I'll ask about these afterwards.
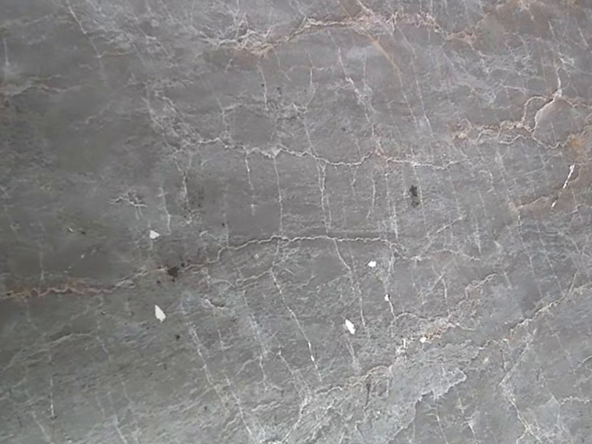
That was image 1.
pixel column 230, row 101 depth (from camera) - 8in.
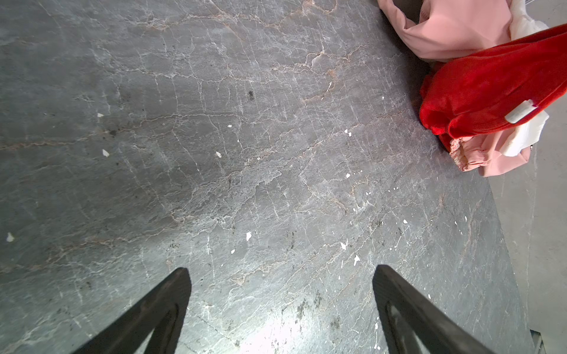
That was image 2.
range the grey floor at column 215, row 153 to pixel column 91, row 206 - 3in.
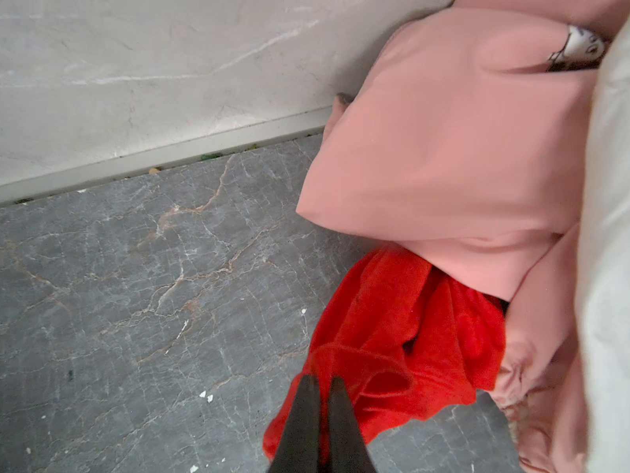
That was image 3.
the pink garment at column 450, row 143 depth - 7in.
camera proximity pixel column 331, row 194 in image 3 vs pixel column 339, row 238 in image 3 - Pixel column 331, row 194 in image 3.
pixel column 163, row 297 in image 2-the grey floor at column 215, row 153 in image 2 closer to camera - Pixel column 163, row 297 in image 2.
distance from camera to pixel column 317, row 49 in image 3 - 9in.
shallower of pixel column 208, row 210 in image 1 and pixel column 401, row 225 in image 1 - Pixel column 208, row 210 in image 1.
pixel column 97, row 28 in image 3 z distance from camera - 7in.
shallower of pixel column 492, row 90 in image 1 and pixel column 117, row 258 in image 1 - Pixel column 117, row 258 in image 1.
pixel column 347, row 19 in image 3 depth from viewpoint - 8in.
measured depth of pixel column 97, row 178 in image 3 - 12in.
